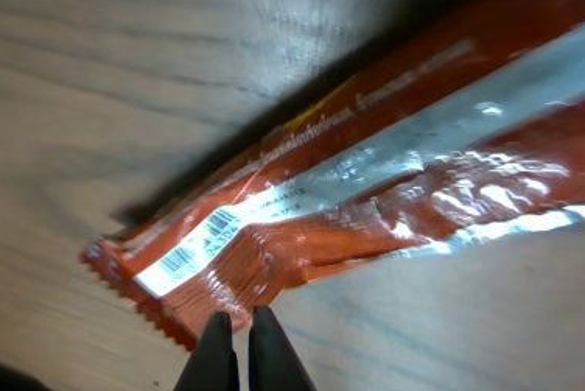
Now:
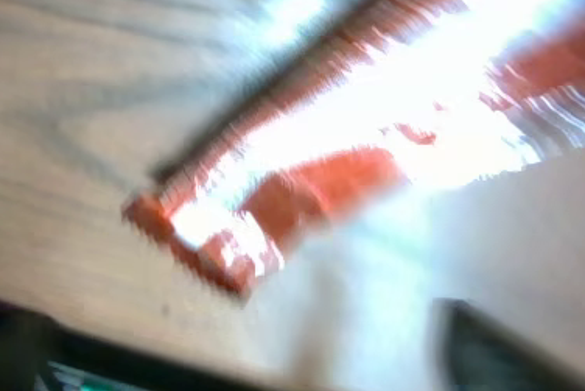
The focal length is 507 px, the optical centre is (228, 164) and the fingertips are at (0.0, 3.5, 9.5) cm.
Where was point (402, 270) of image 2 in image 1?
[406, 360]
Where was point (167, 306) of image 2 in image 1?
[157, 382]
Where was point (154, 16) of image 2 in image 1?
[142, 86]
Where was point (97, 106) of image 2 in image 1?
[84, 173]
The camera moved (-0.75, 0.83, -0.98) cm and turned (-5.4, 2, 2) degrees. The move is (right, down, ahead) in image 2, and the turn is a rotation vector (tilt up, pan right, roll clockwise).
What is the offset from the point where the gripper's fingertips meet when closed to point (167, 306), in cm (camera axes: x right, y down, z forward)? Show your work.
Same point in image 1: (157, 382)
Lens distortion: small
Without the rotation = (157, 382) rotated by (5.4, -2, -2) degrees = (148, 331)
Parallax in y = 331 - 306 = 25 px
Pixels from centre = 331 - 164 = 167 px
Depth = (focal length * move down - pixels from centre * move ahead) / parallax = (507 * 0.83 - 167 * (-0.98)) / 25 = (420.81 - (-163.66)) / 25 = 584.47 / 25 = 23.4 cm
Right of the camera = (x - centre x) * depth / focal length = (167 - 228) * 23.4 / 507 = -2.8 cm
Down from the camera = (y - centre y) * depth / focal length = (306 - 164) * 23.4 / 507 = 6.6 cm
From the fingertips = (right, down, depth) - fingertips = (-2.8, 6.6, 23.4) - (0.0, 3.5, 9.5) = (-2.8, 3.1, 13.9) cm
Between the fingers? no
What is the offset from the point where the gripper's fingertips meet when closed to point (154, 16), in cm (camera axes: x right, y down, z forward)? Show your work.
Same point in image 1: (142, 86)
Lens distortion: small
Without the rotation = (142, 86) rotated by (5.4, -2, -2) degrees = (118, 39)
Parallax in x = 118 - 154 = -36 px
Pixels from centre = 118 - 228 = -110 px
Depth = (focal length * move right - pixels from centre * move ahead) / parallax = (507 * (-0.75) - (-110) * (-0.98)) / (-36) = (-380.25 - 107.8) / (-36) = -488.05 / (-36) = 13.6 cm
Right of the camera = (x - centre x) * depth / focal length = (154 - 228) * 13.6 / 507 = -2.0 cm
Down from the camera = (y - centre y) * depth / focal length = (16 - 164) * 13.6 / 507 = -4.0 cm
From the fingertips = (right, down, depth) - fingertips = (-2.0, -4.0, 13.6) - (0.0, 3.5, 9.5) = (-2.0, -7.5, 4.1) cm
Between the fingers? no
